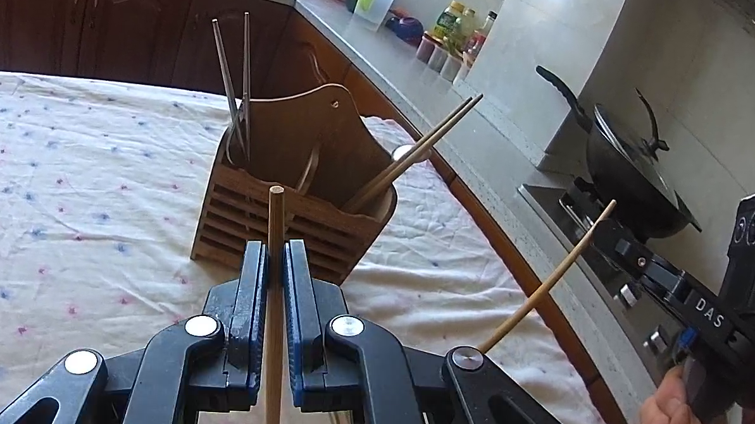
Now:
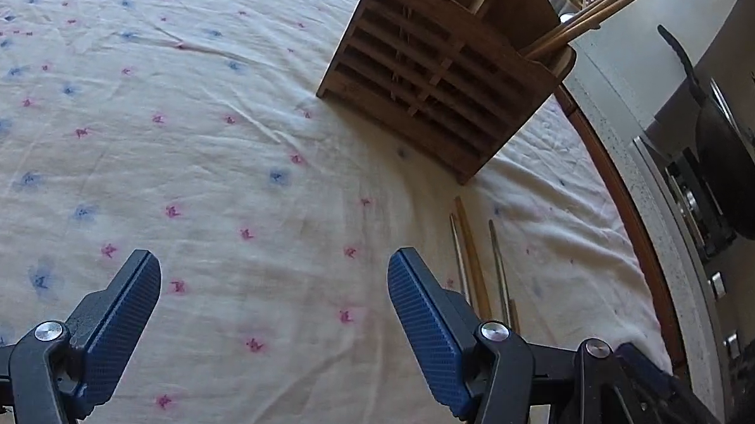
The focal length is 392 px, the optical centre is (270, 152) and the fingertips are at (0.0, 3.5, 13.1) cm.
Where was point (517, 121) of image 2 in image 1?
[355, 256]
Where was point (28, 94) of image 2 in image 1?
out of view
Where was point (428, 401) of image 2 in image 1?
out of view
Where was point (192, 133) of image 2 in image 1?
[98, 317]
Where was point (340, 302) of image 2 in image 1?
[223, 423]
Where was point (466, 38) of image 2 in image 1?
[294, 210]
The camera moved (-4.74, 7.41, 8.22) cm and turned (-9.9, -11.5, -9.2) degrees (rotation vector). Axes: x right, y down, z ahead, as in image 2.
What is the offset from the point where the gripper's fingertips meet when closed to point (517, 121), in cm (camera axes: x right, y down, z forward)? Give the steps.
In image 1: (355, 256)
Lens distortion: too large to triangulate
Depth by eye ≈ 23.4 cm
Right of the camera ≈ 17.4 cm
Down from the camera ≈ -2.2 cm
Offset = (right, down, depth) - fingertips = (17.4, -2.2, 23.4) - (0.0, 3.5, 13.1) = (17.4, -5.7, 10.3) cm
Is that point where the fingertips would close? no
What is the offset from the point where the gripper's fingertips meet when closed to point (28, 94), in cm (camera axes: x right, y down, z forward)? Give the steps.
In image 1: out of view, so can't triangulate
Depth by eye ≈ 20.3 cm
Right of the camera ≈ -14.6 cm
Down from the camera ≈ -3.5 cm
Offset = (right, down, depth) - fingertips = (-14.6, -3.5, 20.3) - (0.0, 3.5, 13.1) = (-14.6, -7.0, 7.2) cm
Is that point where the fingertips would close? no
